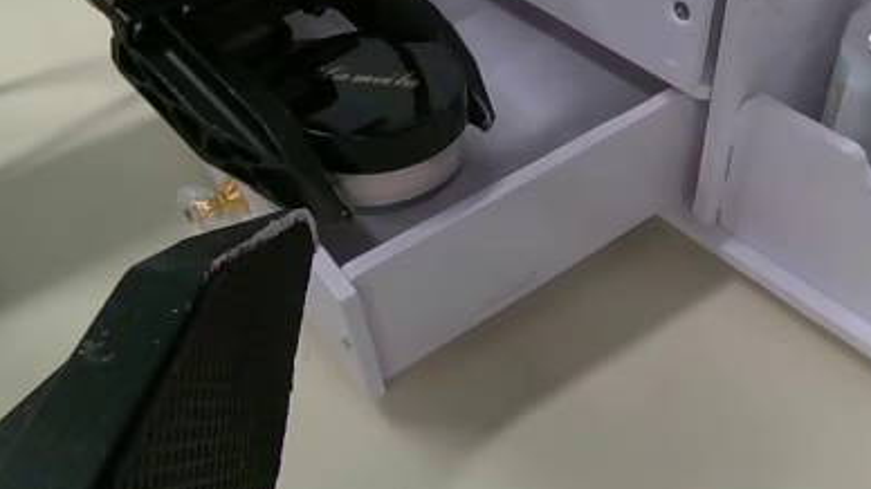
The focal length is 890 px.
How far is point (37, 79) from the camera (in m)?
0.35
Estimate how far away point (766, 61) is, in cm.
24.4
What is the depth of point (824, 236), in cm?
24.9
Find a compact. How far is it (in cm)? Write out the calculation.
Location: (380, 102)
Edges: (360, 35), (408, 201)
Size in the image = √((408 - 360)² + (201 - 35)²) = 173 px
Actual size ≈ 5.0 cm
Distance from the camera = focal length × actual size / size in the image = 890 × 5.0 / 173 = 25.7 cm
